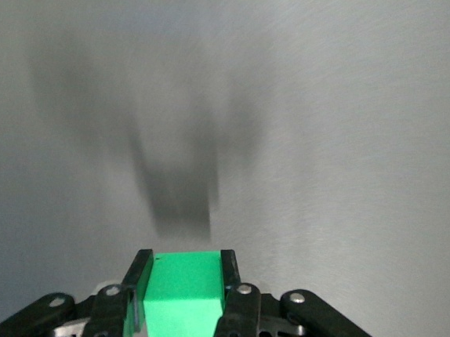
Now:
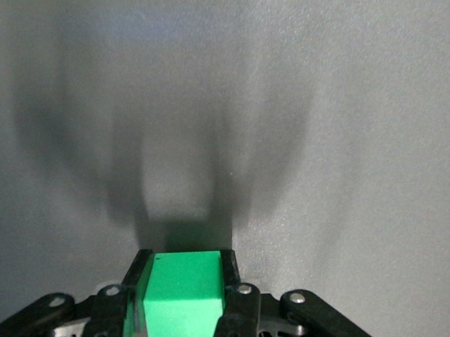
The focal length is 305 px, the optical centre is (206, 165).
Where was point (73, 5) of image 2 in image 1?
[73, 180]
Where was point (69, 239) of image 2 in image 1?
hidden
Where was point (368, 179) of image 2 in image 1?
[297, 260]
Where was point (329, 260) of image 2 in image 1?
hidden
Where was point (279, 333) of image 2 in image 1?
on the gripper
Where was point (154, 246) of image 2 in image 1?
hidden
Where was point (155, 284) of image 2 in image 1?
moved
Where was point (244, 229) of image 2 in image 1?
hidden
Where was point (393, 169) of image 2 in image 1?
[314, 251]
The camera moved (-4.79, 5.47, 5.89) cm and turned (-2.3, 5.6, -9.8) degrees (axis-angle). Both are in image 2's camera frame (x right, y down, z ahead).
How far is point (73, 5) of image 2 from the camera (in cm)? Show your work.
Same point in image 1: (73, 180)
Lens distortion: small
Without the rotation = (73, 180) rotated by (2.3, -5.6, 9.8) degrees = (36, 142)
Shift in y = 142 - 5 = 137 px
Pixels from centre = 142 - 165 = -23 px
Depth = (focal length · move down - pixels from centre · move ahead) / shift = (305 · 5.47 - (-23) · 5.89) / 137 = (1668.35 - (-135.47)) / 137 = 1803.82 / 137 = 13.2 cm
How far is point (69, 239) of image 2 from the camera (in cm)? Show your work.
Same point in image 1: hidden, so can't triangulate
Depth ≈ 16.3 cm
